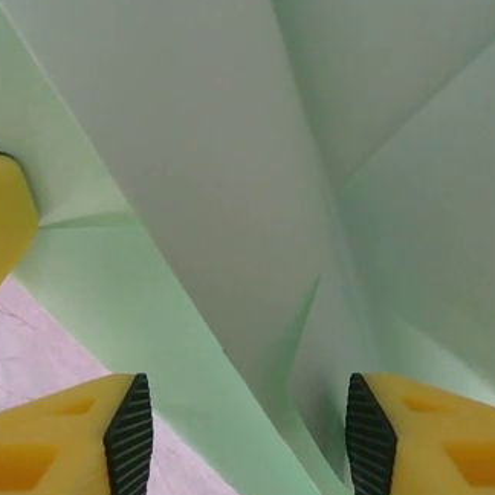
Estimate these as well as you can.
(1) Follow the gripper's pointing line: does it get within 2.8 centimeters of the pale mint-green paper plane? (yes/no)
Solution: no
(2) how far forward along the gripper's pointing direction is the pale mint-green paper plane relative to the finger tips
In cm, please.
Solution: 3 centimeters
